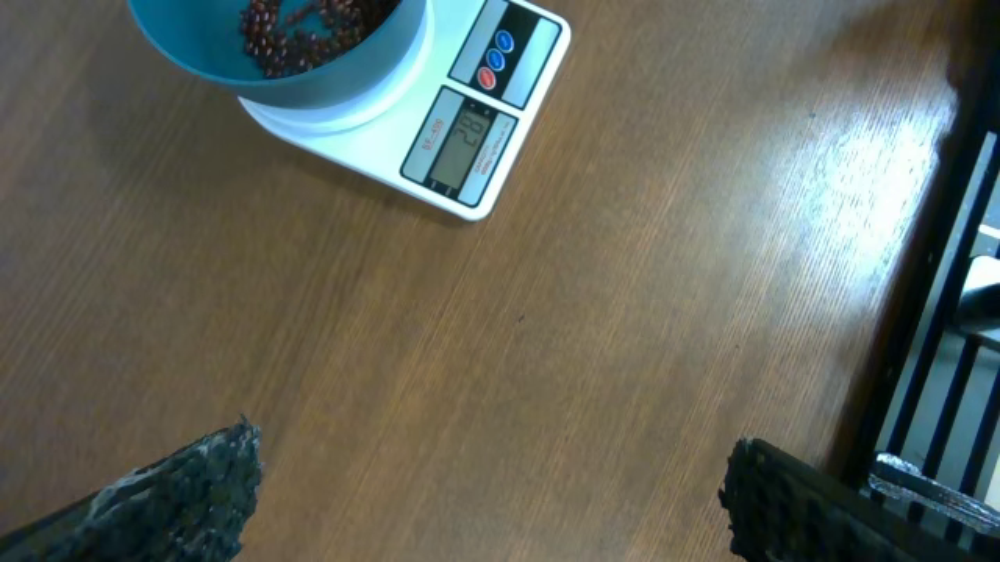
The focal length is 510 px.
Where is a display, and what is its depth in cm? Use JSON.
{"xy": [460, 150], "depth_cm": 33.0}
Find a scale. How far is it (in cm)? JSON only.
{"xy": [428, 133], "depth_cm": 33.0}
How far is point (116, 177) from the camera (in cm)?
36.6
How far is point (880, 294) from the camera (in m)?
0.31
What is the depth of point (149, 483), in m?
0.07
